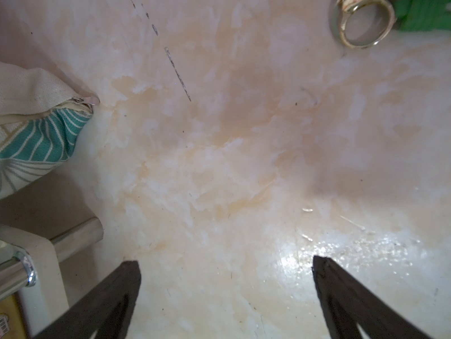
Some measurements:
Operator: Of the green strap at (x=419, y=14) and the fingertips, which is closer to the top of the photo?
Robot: the green strap at (x=419, y=14)
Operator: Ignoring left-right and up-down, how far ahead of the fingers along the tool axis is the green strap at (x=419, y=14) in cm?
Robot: 4.7cm
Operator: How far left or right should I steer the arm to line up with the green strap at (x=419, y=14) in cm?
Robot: right 9.0cm
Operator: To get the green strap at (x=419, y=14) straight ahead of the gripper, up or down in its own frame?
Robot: up
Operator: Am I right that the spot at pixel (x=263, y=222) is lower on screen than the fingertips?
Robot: no
